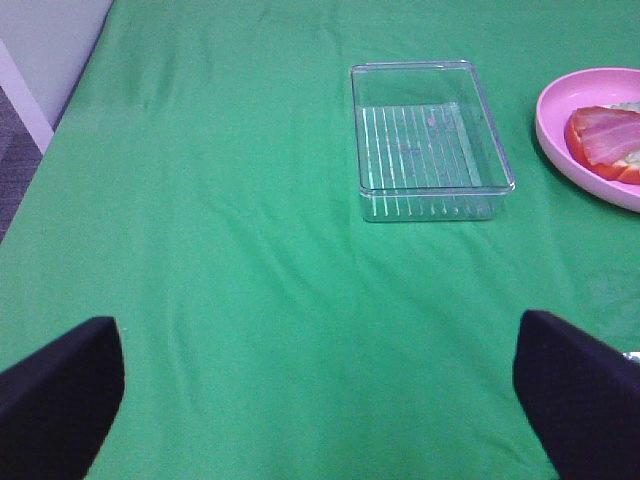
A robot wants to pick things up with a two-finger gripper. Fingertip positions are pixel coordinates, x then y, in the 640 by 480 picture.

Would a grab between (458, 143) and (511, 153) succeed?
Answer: Yes

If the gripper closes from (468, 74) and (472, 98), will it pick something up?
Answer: No

